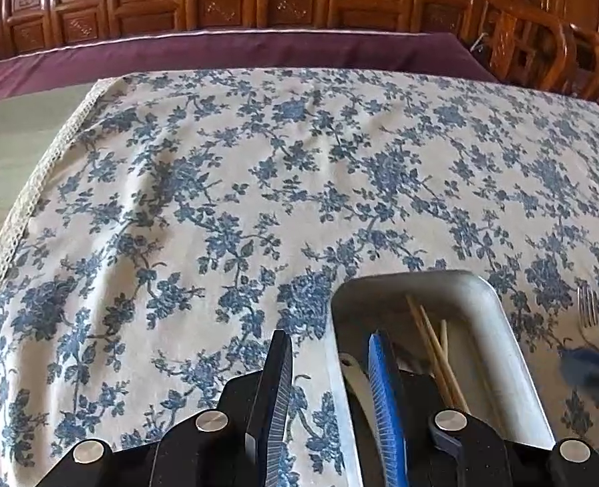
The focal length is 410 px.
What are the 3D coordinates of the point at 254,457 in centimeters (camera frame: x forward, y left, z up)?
(8.0, 1.0, -4.6)

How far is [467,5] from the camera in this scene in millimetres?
1094

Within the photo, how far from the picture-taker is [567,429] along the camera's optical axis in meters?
0.242

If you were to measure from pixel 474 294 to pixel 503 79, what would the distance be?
3.028 feet

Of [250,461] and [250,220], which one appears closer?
[250,461]

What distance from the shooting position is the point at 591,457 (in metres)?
0.062

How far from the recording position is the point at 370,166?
0.456 m

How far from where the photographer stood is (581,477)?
0.058 meters

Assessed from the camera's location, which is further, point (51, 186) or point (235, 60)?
point (235, 60)

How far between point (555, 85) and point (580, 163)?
0.368m

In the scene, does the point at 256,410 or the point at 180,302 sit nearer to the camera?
the point at 256,410

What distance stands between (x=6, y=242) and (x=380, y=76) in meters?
0.593

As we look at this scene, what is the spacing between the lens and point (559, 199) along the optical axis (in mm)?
431

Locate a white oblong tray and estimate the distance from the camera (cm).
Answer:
(505, 354), 25.2 cm

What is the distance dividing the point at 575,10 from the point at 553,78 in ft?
2.403

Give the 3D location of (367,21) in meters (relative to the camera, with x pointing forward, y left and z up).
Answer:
(1.139, -0.202, 0.697)

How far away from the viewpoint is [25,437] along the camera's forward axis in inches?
8.91

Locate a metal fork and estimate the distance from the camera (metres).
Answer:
(591, 314), 0.317 metres

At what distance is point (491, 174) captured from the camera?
45.9 centimetres

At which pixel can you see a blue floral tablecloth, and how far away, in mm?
(299, 187), 423 mm
